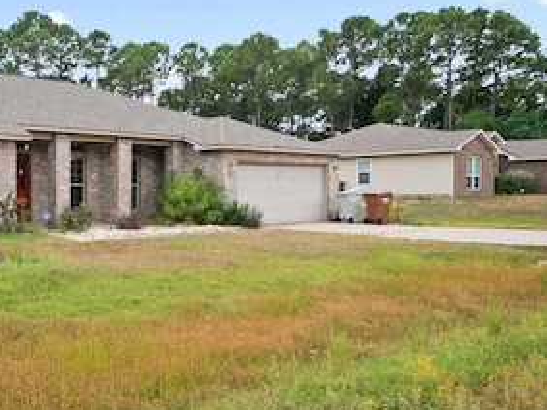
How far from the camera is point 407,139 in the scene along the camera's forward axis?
113 ft

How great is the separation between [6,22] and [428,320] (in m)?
49.7

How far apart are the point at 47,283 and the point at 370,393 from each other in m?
5.31

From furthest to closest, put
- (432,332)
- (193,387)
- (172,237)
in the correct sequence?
(172,237), (432,332), (193,387)

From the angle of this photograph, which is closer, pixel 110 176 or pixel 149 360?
pixel 149 360

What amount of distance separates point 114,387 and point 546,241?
14.0m

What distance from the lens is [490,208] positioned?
28.7m

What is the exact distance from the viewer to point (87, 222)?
16172mm

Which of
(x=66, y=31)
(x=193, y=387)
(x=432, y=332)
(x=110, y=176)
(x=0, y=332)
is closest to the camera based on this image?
(x=193, y=387)

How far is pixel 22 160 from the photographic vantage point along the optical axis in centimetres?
1604

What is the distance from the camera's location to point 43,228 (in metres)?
15.5

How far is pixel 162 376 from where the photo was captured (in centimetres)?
448

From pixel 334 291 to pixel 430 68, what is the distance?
165 ft

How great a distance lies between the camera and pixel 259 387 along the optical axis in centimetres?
444

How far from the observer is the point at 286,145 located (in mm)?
20776

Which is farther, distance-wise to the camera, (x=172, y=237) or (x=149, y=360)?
(x=172, y=237)

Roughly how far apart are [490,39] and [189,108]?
85.8 feet

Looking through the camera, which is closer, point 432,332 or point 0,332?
point 0,332

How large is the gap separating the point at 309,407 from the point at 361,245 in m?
10.5

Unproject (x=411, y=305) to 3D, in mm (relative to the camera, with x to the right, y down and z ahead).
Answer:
(1585, 1227, 7666)

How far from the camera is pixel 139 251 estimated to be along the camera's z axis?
11.9m

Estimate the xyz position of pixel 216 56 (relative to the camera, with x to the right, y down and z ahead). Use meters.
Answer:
(-5.78, -14.31, 56.67)

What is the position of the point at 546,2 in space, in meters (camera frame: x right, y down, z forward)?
(15.51, -12.00, 39.53)
